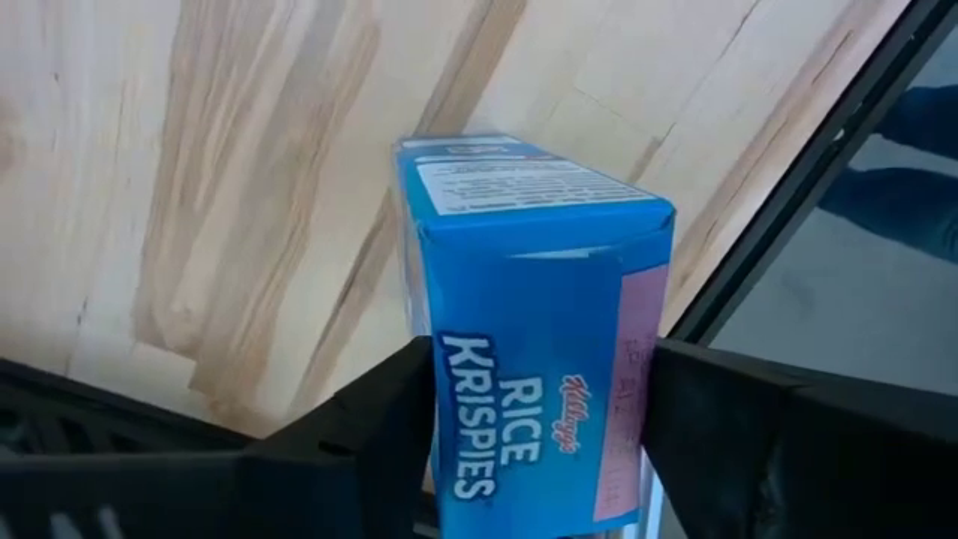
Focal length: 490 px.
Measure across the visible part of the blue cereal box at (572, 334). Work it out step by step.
Physical span ≈ 3.8 cm
Edge pixels: (434, 341), (655, 330)
Span in the image = √((655 - 434)² + (341 - 330)²) = 221 px
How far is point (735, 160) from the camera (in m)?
0.200
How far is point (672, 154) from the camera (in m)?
0.196
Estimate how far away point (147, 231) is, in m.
0.187
